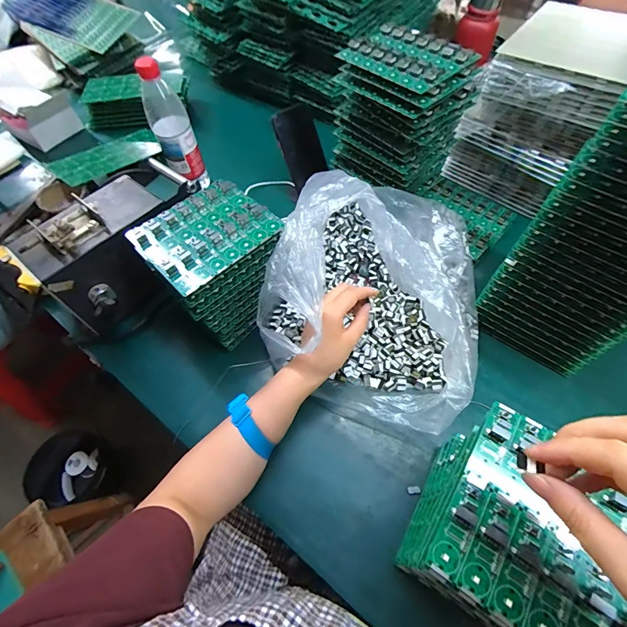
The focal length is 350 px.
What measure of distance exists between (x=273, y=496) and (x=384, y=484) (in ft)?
0.427

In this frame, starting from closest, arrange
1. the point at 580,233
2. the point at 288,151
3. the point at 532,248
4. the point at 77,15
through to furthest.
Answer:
1. the point at 580,233
2. the point at 532,248
3. the point at 288,151
4. the point at 77,15

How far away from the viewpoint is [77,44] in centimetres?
83.0

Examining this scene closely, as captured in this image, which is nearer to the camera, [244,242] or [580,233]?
[580,233]

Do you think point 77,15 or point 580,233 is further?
point 77,15

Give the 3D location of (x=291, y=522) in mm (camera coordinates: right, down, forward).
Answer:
(-24, 232, 391)

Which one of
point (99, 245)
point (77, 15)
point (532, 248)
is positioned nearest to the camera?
point (532, 248)

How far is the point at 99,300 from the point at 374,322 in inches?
14.62

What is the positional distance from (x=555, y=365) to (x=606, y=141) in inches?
11.54

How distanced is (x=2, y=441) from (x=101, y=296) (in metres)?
0.994

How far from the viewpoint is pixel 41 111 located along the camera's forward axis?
72.4 centimetres

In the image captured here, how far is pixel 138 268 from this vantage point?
1.652 ft

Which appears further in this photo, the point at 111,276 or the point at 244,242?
the point at 111,276

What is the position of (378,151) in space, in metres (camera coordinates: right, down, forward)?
(0.100, -0.249, 0.544)

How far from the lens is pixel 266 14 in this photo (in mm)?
683

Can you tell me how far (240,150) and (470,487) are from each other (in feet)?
3.446

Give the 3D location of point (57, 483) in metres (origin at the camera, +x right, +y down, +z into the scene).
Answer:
(-0.720, 0.479, 0.995)

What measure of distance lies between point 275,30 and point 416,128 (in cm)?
43.0

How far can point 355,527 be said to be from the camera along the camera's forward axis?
1.283ft

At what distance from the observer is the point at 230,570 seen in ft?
1.467

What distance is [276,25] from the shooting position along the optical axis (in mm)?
685

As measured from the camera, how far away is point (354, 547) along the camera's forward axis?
386mm

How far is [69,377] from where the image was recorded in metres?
1.073
